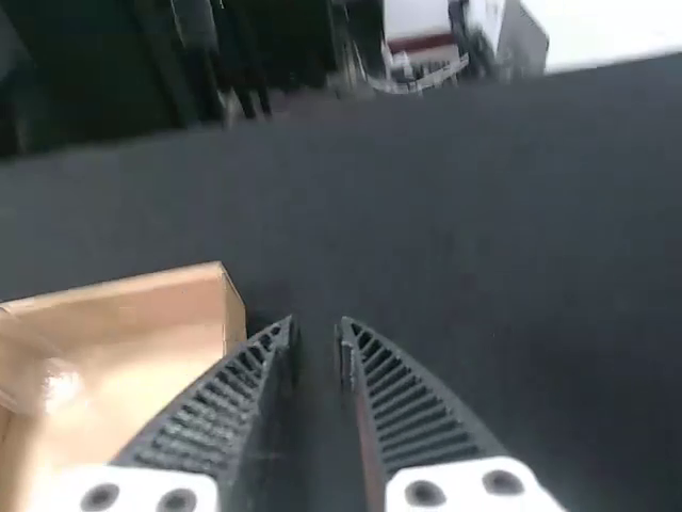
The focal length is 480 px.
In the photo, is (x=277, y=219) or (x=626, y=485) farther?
(x=277, y=219)

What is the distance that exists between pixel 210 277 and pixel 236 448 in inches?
7.53

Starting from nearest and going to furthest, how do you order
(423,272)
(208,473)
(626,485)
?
1. (208,473)
2. (626,485)
3. (423,272)

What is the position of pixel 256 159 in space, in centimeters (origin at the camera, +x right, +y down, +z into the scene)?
(-6.3, -7.3, 38.4)

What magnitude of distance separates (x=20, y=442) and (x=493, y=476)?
11.49 inches

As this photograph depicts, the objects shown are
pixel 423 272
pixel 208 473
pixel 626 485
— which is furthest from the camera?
pixel 423 272

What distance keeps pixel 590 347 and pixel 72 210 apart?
1.231 ft

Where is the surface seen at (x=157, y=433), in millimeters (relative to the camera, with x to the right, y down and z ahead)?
(-32, 33, 88)

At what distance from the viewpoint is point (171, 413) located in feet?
0.304

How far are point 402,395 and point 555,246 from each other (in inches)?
9.32

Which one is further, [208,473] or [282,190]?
[282,190]

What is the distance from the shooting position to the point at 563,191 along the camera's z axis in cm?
32.0

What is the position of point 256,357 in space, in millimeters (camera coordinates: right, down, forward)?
(-19, 25, 113)

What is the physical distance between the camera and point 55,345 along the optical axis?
1.000 ft

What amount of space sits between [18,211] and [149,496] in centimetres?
40.0

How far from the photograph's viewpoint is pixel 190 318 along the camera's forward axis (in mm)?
299

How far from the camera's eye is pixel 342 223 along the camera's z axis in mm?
334

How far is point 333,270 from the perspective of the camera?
31.4 centimetres

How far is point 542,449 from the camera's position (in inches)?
9.36

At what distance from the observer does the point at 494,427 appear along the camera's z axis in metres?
0.247

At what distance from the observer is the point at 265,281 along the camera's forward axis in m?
0.317

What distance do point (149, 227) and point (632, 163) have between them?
1.118ft
